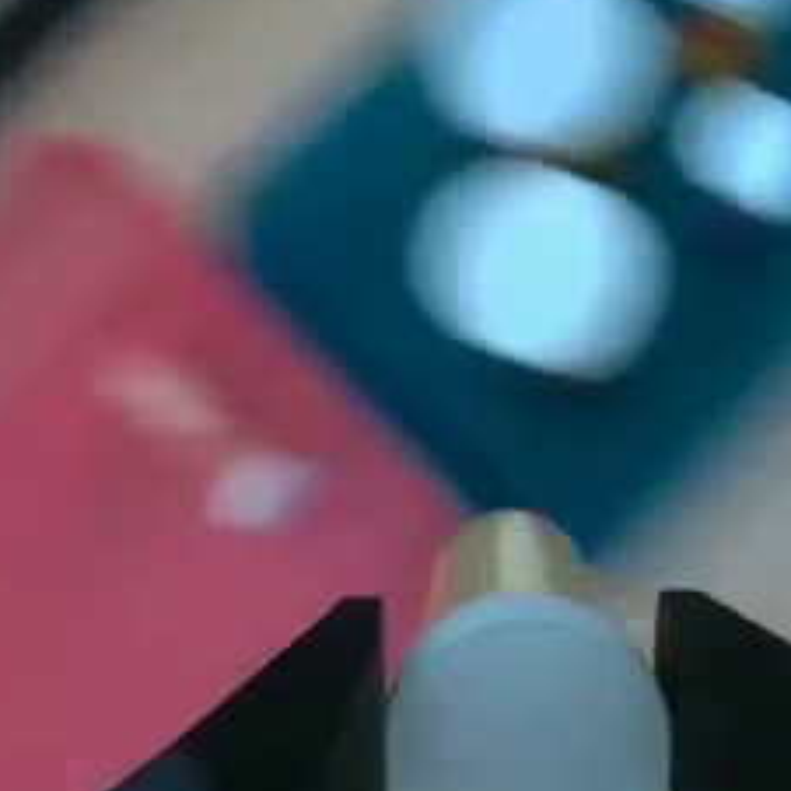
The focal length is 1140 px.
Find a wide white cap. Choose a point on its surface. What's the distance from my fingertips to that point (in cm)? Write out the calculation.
Where the fingertips would meet: at (517, 648), depth ≈ 11.0 cm
Wide white cap: at (537, 250), depth ≈ 26.0 cm
Forward = object depth − fingertip depth = 26.0 − 11.0 = 15.0 cm
Right of the fingertips ≈ 1.8 cm
Down from the fingertips ≈ -6.5 cm
Straight-line distance = √(forward² + right² + down²) = √(15.0² + 1.8² + (-6.5)²) = 16.4 cm
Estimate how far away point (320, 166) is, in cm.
28.0
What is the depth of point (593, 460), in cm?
28.0
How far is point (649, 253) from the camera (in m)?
0.28
